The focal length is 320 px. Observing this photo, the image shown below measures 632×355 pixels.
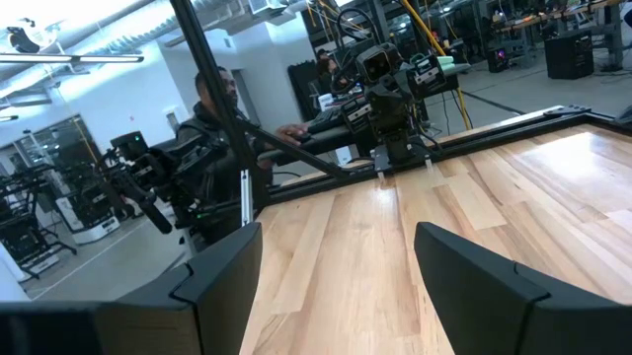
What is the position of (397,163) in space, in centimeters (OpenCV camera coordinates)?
(18.6, -3.7, 73.1)

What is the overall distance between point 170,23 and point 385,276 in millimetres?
4465

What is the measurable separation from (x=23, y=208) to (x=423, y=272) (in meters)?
4.467

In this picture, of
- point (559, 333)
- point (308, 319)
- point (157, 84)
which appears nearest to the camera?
point (559, 333)

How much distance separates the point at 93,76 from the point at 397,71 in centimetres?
446.4

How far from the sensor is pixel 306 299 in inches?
16.20

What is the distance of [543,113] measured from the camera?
71.0 cm

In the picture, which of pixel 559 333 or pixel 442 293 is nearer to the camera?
pixel 559 333

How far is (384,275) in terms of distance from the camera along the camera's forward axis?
1.329 feet

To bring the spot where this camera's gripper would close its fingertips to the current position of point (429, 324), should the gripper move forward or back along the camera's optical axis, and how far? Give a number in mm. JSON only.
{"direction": "forward", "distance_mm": 202}

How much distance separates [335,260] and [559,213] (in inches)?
11.78

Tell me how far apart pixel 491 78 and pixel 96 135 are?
5320mm

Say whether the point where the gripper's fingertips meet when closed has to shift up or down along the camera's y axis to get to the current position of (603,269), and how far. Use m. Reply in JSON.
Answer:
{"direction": "down", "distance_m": 0.068}

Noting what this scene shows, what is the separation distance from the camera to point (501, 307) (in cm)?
6.6

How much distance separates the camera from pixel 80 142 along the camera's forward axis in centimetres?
383.9

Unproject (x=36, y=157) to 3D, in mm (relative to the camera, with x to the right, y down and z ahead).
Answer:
(-3253, -257, 3693)

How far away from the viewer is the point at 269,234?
645 mm

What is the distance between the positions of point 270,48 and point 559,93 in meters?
3.266

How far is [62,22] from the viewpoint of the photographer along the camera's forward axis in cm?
362.9

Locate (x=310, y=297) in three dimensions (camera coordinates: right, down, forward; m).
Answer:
(-0.006, 0.152, 0.413)

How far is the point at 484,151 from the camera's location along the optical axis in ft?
2.224

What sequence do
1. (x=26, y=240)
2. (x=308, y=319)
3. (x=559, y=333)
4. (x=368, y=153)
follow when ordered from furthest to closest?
(x=26, y=240) → (x=368, y=153) → (x=308, y=319) → (x=559, y=333)

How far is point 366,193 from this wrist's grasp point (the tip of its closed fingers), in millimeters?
578

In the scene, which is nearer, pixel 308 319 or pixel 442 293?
pixel 442 293

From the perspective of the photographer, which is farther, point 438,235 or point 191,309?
point 438,235

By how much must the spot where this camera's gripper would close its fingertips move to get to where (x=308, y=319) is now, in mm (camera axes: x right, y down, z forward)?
(-19, 147, 266)

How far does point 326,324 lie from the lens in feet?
1.171
